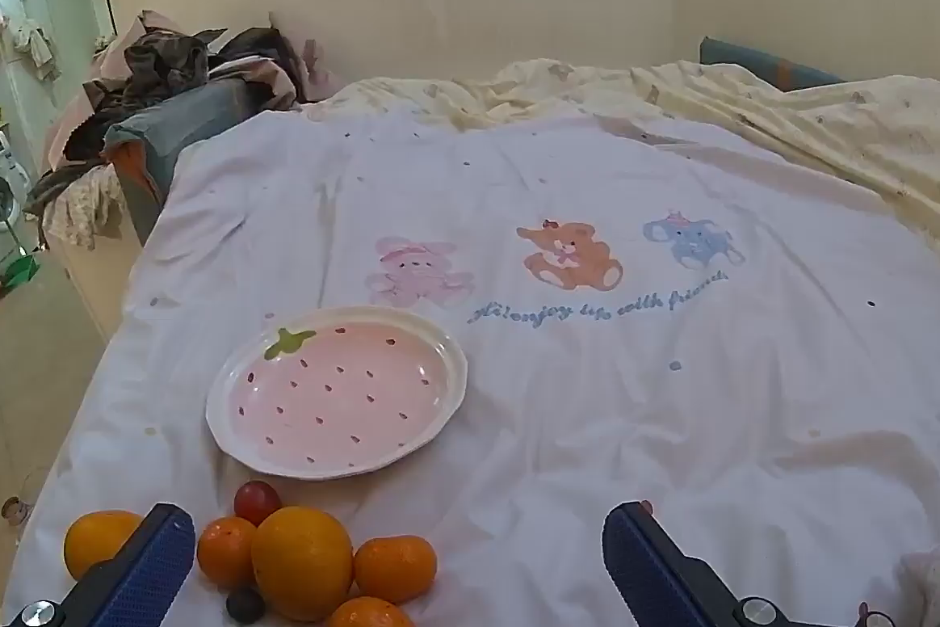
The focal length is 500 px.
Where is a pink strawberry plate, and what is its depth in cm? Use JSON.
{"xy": [339, 392], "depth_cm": 40.1}
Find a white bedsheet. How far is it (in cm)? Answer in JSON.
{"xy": [806, 395], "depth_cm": 29.1}
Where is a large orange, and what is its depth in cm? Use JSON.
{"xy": [299, 544], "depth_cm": 24.1}
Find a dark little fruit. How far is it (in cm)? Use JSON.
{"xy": [245, 603], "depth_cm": 24.6}
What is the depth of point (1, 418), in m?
1.21
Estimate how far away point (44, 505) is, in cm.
30.6
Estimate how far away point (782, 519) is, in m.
0.23
